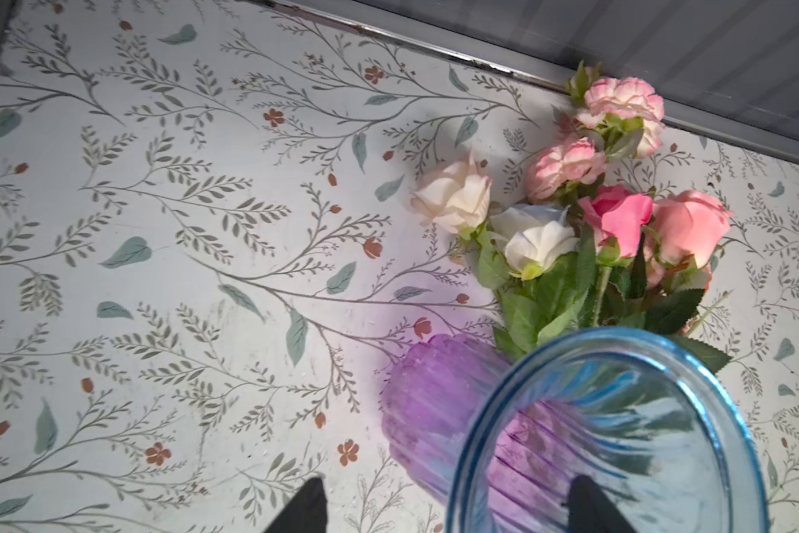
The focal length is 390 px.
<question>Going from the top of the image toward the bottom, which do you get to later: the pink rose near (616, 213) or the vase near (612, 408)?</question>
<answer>the vase</answer>
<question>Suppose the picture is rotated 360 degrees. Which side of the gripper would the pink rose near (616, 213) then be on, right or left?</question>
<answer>right</answer>
